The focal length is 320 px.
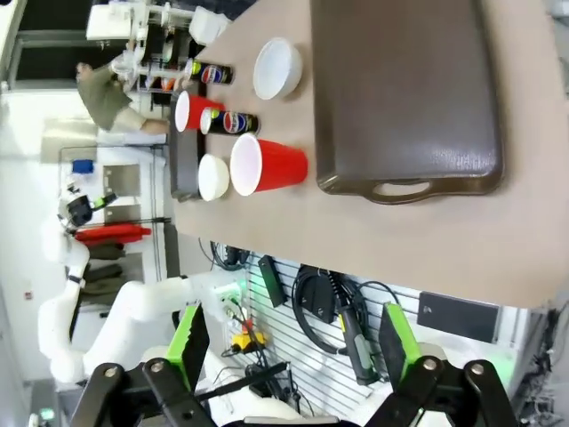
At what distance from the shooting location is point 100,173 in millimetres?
3706

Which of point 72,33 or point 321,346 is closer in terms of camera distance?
point 321,346

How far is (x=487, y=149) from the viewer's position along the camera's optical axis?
30.4cm

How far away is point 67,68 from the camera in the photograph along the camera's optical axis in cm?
314.2

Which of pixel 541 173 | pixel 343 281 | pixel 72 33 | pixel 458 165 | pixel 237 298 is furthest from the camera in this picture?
pixel 72 33

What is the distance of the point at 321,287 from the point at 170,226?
13.153 ft

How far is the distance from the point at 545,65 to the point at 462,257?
0.240 metres

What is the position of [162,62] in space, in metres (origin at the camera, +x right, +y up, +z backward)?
(-1.192, 1.485, -2.634)

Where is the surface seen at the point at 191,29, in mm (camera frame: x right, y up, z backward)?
(-781, 1531, -2203)

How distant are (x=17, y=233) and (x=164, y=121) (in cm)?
241.0

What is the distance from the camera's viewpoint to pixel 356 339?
626 millimetres

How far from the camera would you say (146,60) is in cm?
250.1

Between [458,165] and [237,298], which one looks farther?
[237,298]

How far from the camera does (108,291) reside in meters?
3.665

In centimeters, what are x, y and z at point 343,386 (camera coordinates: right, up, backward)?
(13.6, -41.3, -72.4)

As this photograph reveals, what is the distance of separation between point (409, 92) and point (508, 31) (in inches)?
6.13

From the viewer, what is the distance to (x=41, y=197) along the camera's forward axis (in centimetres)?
321.0

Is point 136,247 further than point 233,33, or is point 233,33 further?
point 136,247

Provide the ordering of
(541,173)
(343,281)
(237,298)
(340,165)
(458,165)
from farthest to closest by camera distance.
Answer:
1. (237,298)
2. (343,281)
3. (340,165)
4. (458,165)
5. (541,173)

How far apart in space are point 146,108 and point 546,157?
4.326 meters

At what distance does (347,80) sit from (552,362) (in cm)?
117.7

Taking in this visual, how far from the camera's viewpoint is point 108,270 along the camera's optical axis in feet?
12.536

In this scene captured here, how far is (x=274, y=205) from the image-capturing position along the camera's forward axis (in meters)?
0.637
